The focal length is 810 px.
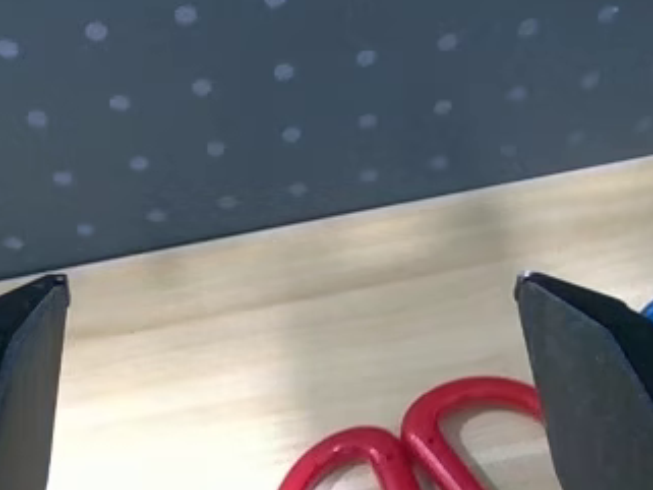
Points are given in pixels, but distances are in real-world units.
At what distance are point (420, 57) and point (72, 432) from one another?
159 mm

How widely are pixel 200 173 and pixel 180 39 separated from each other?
5.3 centimetres

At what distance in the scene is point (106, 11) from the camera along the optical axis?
21.6cm

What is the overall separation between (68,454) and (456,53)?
172 millimetres

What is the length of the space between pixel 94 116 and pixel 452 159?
0.403 feet

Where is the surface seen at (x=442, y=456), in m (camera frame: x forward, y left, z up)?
(0.218, -0.031, -0.057)

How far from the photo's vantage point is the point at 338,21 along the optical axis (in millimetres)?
234

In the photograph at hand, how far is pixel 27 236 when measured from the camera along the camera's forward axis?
273 millimetres

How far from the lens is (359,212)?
29.8cm

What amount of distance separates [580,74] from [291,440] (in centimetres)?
15.0

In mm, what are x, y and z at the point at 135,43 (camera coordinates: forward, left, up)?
(226, 54, 57)

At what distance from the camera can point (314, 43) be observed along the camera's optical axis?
23.9cm

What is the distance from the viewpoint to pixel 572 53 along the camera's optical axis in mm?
261

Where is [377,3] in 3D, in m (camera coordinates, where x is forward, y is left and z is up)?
(0.232, -0.014, 0.069)

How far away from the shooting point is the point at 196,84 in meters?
0.240

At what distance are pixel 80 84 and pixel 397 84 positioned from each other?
97mm

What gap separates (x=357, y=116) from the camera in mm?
263

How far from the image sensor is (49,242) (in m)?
0.277
